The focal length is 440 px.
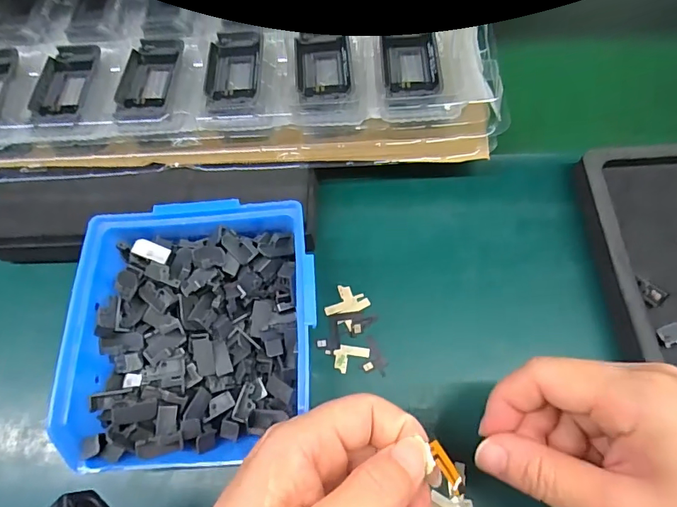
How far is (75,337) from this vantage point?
0.742 ft

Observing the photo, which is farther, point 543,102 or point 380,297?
point 543,102

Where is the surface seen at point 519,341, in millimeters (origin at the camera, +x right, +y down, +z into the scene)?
(112, 54, 274)

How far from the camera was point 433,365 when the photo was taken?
0.888 ft

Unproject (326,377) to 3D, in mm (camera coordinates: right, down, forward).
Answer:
(-7, 76, 273)

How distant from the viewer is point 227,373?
250mm

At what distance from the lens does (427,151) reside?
292 mm

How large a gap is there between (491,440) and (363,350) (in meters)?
0.104

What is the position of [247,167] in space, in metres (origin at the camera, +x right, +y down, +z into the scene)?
(-0.062, -0.059, 0.302)

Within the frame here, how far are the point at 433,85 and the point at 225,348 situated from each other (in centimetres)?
21.0

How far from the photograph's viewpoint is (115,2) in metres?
0.346

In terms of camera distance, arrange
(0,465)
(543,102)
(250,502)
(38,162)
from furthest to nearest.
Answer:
(543,102), (38,162), (0,465), (250,502)

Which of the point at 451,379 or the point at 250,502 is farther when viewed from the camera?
the point at 451,379

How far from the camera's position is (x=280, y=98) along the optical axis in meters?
0.291

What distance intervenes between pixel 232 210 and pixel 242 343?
76mm

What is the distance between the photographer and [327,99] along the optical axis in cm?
29.1

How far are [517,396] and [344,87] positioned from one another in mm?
214

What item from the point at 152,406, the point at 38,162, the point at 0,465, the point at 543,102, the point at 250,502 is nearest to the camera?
the point at 250,502

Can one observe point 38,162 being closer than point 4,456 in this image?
No

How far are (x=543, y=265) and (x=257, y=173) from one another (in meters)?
0.200

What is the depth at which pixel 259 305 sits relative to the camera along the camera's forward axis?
10.14 inches

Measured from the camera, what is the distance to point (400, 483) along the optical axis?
0.510ft

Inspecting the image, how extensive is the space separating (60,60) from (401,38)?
249mm
